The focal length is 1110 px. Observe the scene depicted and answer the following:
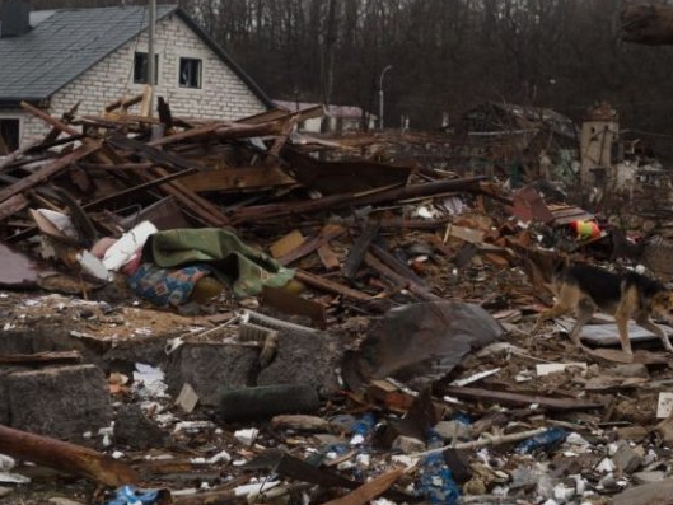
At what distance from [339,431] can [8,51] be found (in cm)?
3286

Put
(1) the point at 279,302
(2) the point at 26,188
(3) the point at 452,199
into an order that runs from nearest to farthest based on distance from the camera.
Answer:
(1) the point at 279,302
(2) the point at 26,188
(3) the point at 452,199

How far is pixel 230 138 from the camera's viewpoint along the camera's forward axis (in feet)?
45.0

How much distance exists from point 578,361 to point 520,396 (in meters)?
1.55

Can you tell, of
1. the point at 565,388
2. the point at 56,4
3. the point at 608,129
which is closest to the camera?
the point at 565,388

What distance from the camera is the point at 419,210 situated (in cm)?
1429

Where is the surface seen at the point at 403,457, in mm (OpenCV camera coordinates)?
(398, 1207, 6537)

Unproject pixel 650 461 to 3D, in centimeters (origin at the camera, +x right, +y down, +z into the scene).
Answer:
(183, 121, 642)

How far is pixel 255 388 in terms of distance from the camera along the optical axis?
7.41m

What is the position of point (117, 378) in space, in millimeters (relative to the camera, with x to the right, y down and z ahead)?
(-1646, 947, 8365)

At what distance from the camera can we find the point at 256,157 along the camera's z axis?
13.7 metres

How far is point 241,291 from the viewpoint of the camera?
10.7 meters

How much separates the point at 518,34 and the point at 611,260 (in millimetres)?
58117

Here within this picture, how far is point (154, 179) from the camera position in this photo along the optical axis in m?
12.7

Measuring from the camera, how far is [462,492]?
6015 mm

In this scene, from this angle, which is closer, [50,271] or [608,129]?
[50,271]

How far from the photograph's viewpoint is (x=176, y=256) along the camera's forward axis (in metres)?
10.9

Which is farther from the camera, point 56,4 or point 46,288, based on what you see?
point 56,4

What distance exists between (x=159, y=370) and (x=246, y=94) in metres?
31.1

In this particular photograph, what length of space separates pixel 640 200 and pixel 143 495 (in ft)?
81.0

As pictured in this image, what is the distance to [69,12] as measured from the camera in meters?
38.8

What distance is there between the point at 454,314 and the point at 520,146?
23749 millimetres

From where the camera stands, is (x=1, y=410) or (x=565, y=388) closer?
(x=1, y=410)
